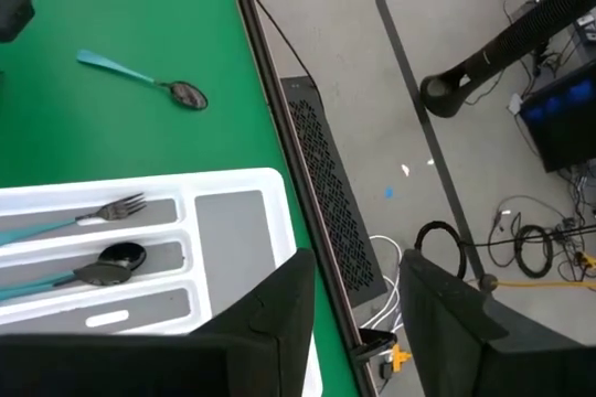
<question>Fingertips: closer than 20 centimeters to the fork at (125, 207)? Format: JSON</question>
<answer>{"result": false}</answer>
